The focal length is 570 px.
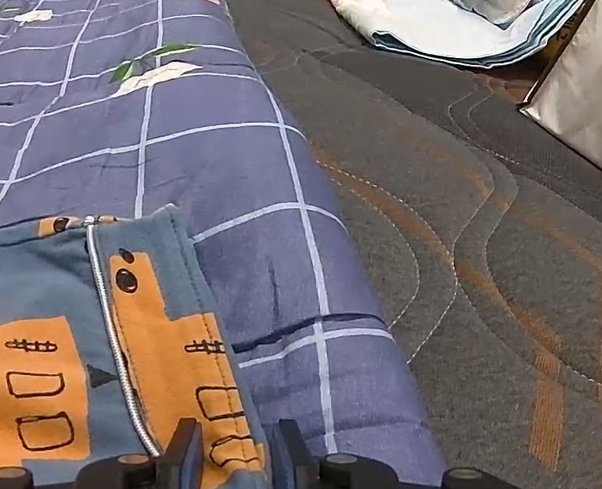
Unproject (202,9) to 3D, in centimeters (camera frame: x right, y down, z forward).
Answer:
(-7.7, -19.5, 43.4)

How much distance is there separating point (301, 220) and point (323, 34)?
526 millimetres

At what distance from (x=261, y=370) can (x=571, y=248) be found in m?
0.27

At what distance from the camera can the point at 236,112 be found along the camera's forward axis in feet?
0.91

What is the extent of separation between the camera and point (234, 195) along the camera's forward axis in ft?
0.74

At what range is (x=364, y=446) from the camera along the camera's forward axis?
0.14 m

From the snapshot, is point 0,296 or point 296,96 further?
point 296,96

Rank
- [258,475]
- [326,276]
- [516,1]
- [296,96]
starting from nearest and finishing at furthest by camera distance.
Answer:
[258,475] → [326,276] → [296,96] → [516,1]

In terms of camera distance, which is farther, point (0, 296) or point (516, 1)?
point (516, 1)

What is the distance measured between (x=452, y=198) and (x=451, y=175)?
3.6cm

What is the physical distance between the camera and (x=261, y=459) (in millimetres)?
138

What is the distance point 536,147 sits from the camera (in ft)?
1.66

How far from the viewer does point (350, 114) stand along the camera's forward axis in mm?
467

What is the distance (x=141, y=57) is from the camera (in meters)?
0.35

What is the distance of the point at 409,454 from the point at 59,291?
0.12 metres

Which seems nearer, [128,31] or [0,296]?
[0,296]

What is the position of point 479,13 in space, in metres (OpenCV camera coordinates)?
(0.307, -0.392, 0.869)

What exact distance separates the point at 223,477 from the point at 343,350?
2.33 inches

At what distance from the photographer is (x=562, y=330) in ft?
0.92

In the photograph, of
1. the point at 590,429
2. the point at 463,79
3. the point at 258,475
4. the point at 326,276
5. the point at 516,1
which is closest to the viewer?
the point at 258,475

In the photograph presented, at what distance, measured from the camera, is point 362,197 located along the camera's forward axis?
356mm

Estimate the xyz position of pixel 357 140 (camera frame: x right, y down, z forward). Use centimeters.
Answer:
(4.4, -8.0, 42.6)

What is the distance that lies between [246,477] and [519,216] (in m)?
0.31
